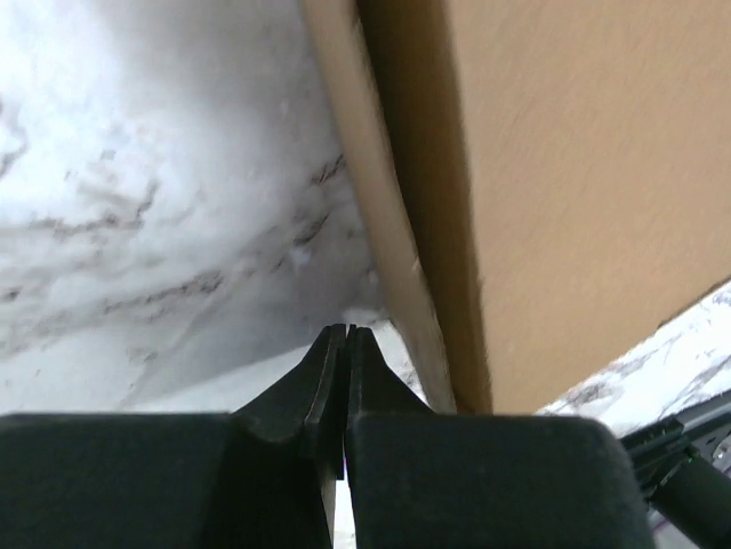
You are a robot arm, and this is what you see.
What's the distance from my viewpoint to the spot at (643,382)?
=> 30.3cm
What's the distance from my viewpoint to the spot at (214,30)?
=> 10.0cm
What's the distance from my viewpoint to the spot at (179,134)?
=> 10.7cm
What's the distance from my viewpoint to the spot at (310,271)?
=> 14.1cm
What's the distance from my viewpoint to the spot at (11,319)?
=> 10.9cm
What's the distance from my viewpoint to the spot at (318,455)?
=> 7.2cm
